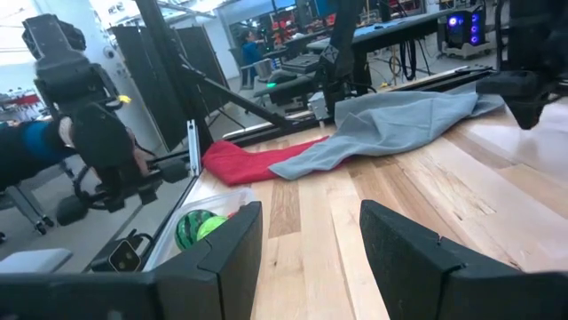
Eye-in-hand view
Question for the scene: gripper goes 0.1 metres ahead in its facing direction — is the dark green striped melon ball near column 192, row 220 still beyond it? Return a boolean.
true

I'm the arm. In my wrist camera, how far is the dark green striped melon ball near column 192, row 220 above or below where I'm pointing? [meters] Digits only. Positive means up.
-0.138

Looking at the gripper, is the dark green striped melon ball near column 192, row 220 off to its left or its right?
left

